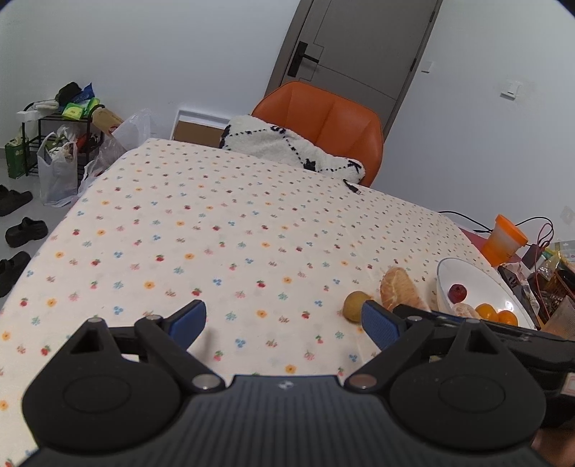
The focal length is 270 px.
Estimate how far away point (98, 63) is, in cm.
105.6
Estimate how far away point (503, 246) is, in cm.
44.8
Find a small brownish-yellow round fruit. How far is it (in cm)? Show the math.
Position in the image: (356, 299)
Edge pixels: (348, 320), (361, 291)
Size in the image = √((361 − 348)² + (320 − 291)²) = 32 px
Physical size ≈ 2.7 cm
Distance from the camera = focal length × physical size ÷ size in the image = 270 × 2.7 ÷ 32 = 22.8 cm
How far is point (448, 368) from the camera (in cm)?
5.7
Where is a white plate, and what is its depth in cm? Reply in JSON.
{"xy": [482, 287], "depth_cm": 30.8}
